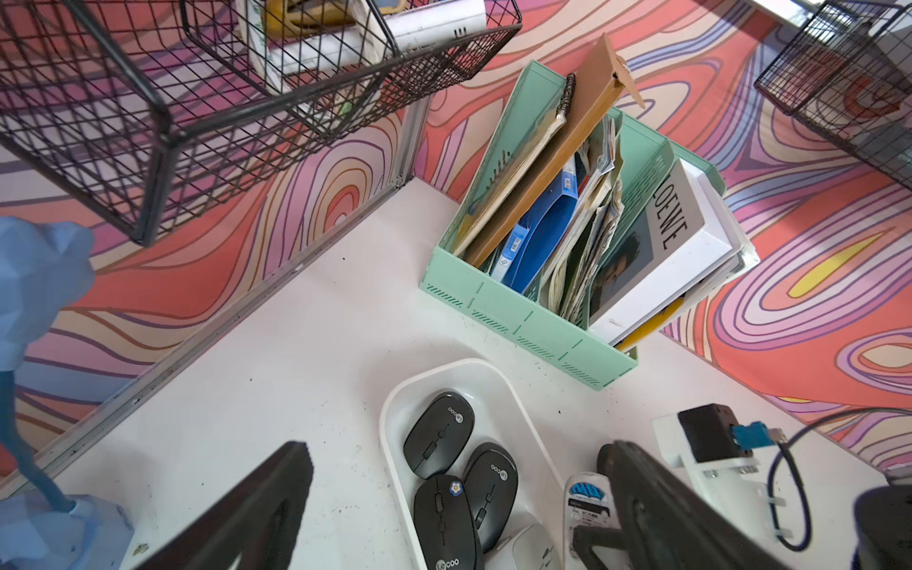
[request] how far left-right is the black mouse at pixel (438, 436) relative to the hand
A. 0.8 inches left B. 0.8 inches right
[reply] A.
[request] Distance from the jaw tips to the black mouse at pixel (438, 436) along the approach axis?
A. 7.0 inches B. 11.0 inches
[reply] A.
